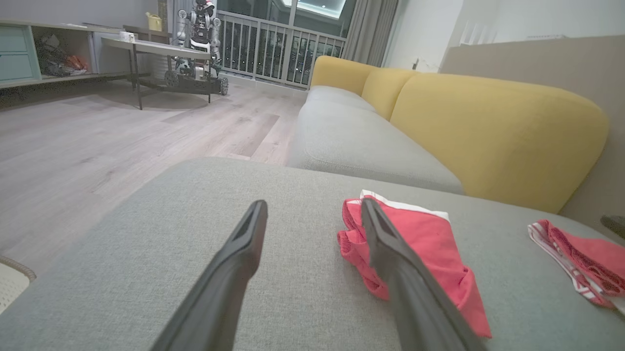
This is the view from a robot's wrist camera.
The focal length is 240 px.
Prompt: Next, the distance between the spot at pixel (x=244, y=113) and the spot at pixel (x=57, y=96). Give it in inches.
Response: 55.6 inches.

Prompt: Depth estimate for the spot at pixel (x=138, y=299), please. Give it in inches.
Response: 8.3 inches.

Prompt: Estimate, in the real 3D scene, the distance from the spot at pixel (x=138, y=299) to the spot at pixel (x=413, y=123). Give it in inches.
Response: 55.5 inches.

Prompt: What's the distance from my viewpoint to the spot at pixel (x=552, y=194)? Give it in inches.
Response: 28.5 inches.

